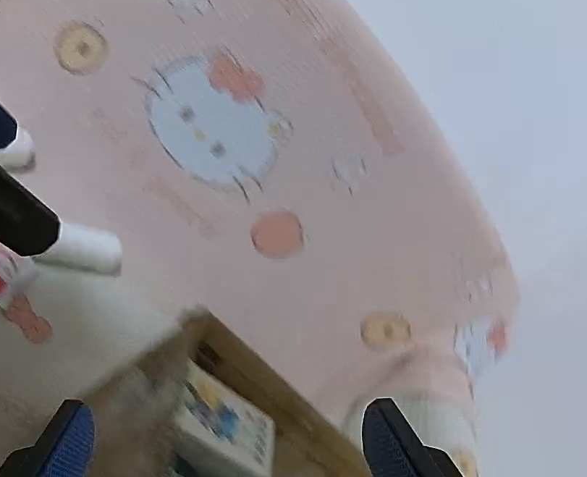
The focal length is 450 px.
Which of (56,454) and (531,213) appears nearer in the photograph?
(56,454)

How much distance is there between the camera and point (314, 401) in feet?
2.149

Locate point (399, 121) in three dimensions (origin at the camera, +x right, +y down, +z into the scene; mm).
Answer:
(139, -151, 551)

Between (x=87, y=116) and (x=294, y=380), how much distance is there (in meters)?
0.492

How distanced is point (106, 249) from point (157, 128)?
0.551 ft

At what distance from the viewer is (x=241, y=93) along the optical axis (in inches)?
20.85

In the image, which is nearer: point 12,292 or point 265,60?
point 12,292

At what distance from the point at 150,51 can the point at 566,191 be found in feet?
2.131

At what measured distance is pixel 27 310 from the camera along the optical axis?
1.198 feet

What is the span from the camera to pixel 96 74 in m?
0.503

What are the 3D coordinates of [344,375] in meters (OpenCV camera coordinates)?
(0.085, 0.213, 0.678)

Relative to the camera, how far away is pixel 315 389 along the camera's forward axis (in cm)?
66.4

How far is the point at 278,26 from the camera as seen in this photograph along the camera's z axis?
499 millimetres

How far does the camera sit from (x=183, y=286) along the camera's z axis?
64.1 centimetres

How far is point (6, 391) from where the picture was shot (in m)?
0.301

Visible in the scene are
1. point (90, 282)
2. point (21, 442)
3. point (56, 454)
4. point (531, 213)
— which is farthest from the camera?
point (531, 213)

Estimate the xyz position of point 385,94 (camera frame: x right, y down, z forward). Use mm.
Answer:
(120, -182, 537)

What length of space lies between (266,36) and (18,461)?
0.522 meters

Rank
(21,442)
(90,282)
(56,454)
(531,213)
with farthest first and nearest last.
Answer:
(531,213)
(90,282)
(21,442)
(56,454)

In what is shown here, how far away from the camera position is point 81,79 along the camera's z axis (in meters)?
0.503

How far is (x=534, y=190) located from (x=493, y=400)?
341mm

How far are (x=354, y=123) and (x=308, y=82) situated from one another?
7.7 cm

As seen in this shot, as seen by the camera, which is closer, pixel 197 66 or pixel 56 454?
pixel 56 454
